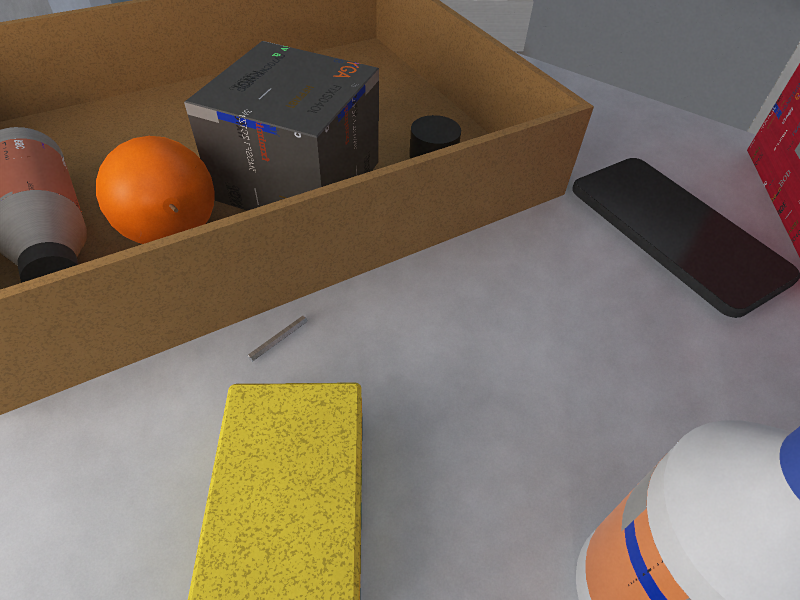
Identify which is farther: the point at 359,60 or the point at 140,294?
the point at 359,60

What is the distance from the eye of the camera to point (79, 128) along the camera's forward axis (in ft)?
1.494

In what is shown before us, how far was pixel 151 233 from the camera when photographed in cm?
33.5

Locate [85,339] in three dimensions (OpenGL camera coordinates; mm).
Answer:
(-163, -20, -284)

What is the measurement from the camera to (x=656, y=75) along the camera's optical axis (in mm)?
2196

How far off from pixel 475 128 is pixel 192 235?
11.37 inches

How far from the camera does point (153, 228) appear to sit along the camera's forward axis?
1.091 ft

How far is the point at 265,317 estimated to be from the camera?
1.109ft

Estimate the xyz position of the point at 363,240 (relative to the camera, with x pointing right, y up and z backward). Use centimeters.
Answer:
(-2.3, 3.7, -34.3)

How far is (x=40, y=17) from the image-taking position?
0.425 metres

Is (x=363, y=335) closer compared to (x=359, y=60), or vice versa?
(x=363, y=335)

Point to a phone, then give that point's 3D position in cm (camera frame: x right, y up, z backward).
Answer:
[687, 237], at (20.3, 4.4, -38.8)

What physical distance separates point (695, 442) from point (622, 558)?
5.4 centimetres

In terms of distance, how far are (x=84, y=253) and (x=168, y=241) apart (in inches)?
5.17

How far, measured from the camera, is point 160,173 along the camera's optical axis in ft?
1.060

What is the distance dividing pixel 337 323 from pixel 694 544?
0.734 feet

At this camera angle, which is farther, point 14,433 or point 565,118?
point 565,118

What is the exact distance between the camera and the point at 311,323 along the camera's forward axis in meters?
0.336
